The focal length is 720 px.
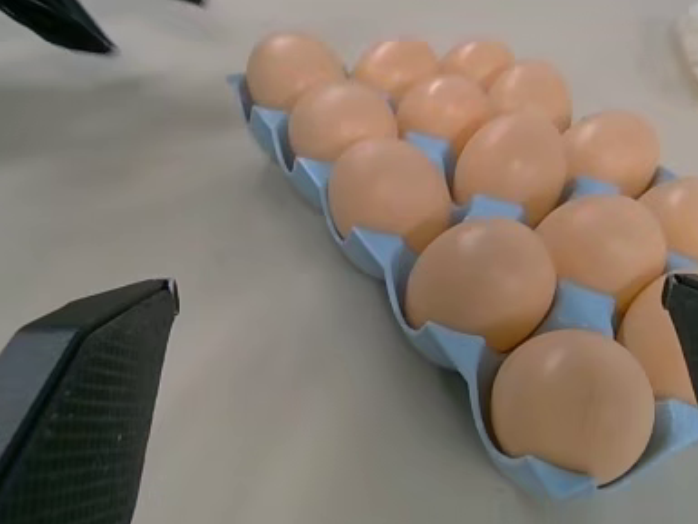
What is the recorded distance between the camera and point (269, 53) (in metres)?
0.301

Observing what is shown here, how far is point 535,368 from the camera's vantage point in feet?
0.596

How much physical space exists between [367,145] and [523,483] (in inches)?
4.77

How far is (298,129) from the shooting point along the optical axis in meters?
0.274

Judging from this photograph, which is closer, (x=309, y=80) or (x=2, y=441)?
(x=2, y=441)

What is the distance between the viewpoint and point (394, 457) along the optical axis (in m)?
0.212

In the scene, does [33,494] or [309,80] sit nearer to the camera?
[33,494]

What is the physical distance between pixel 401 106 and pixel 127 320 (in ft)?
0.739

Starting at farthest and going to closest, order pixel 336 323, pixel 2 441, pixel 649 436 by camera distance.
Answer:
pixel 336 323, pixel 649 436, pixel 2 441

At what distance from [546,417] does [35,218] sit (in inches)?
7.89

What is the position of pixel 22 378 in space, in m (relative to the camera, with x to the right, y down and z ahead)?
(-0.031, 0.011, 0.070)

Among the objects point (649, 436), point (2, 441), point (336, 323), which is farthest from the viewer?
point (336, 323)

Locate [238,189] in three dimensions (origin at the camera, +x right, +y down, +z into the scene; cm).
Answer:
(-4.7, -3.1, 31.0)

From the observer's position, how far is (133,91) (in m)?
0.359

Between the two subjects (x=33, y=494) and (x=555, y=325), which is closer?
(x=33, y=494)

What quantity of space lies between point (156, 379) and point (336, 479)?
11.6 centimetres

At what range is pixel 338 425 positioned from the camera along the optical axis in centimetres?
22.0

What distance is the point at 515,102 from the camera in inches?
12.23

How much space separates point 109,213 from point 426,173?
0.126m

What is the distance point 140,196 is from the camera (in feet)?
0.961

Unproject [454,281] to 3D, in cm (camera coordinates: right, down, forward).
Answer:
(3.1, 0.6, 20.9)

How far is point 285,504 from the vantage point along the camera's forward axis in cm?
19.5
